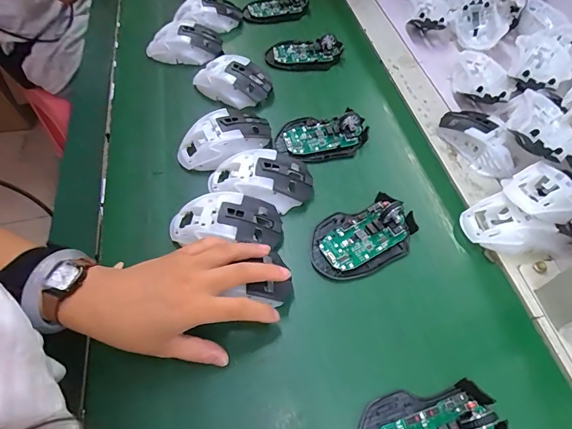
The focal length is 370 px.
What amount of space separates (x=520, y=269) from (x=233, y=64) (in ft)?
1.333

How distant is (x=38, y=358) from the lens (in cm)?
23.4

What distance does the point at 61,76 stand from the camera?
91.1 centimetres

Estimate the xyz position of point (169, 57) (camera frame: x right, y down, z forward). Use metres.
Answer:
(-0.175, -0.235, 0.548)

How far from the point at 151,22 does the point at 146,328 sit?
2.510 feet

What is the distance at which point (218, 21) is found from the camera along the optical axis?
57.0 cm

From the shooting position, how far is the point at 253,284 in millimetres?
315

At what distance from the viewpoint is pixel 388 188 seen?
0.406 metres

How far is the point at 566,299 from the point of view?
1.003 feet

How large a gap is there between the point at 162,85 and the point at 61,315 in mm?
396

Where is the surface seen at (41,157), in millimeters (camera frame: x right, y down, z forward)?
(-1000, -232, 1494)

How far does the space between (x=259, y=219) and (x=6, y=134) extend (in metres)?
1.604

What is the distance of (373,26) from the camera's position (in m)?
0.598

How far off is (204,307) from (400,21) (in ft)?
1.823

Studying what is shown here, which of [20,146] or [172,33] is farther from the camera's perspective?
[20,146]

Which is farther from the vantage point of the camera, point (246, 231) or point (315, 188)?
point (315, 188)

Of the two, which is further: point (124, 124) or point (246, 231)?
point (124, 124)

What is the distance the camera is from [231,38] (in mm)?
586

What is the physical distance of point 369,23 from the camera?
602 mm

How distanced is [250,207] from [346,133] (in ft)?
0.534

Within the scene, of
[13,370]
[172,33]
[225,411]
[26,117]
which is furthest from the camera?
[26,117]

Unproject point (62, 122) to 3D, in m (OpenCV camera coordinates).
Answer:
(-0.655, -0.269, 1.071)

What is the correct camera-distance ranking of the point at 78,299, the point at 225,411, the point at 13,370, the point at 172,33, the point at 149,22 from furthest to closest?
the point at 149,22, the point at 172,33, the point at 225,411, the point at 78,299, the point at 13,370
